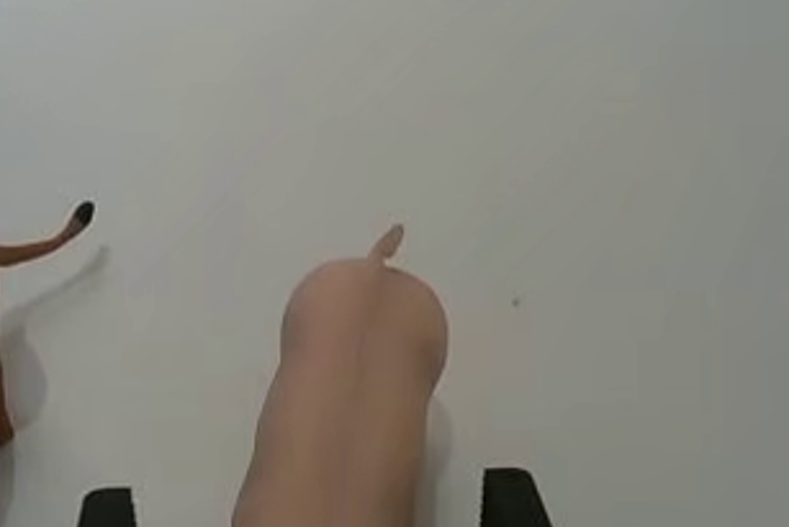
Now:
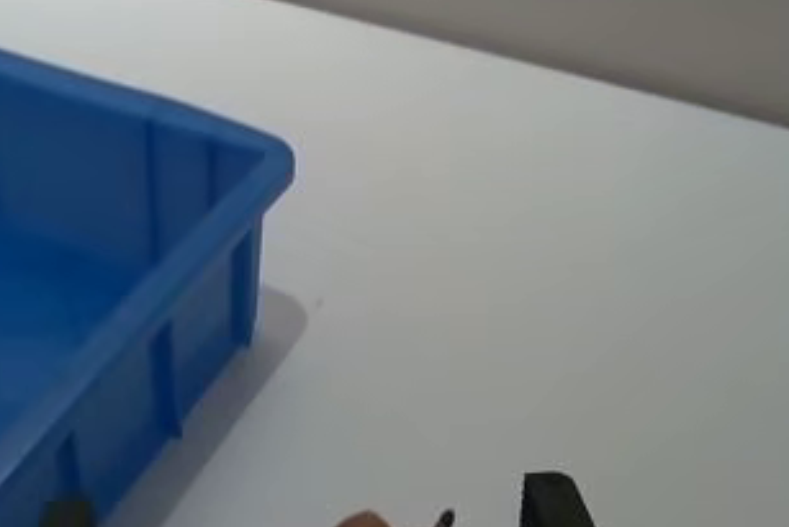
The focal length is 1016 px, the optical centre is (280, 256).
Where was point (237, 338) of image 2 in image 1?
out of view
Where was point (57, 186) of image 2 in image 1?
out of view
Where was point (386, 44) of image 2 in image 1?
out of view
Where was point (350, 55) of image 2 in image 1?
out of view
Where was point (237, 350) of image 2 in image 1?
out of view
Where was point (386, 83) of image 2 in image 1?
out of view
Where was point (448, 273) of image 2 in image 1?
out of view
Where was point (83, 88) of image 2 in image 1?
out of view
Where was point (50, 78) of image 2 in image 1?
out of view
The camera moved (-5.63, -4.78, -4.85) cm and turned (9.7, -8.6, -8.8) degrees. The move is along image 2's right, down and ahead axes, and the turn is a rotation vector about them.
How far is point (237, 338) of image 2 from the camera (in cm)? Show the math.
Same point in image 1: out of view, so can't triangulate
Estimated depth: about 34.5 cm
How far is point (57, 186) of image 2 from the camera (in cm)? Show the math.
Same point in image 1: out of view, so can't triangulate
Estimated depth: about 36.8 cm
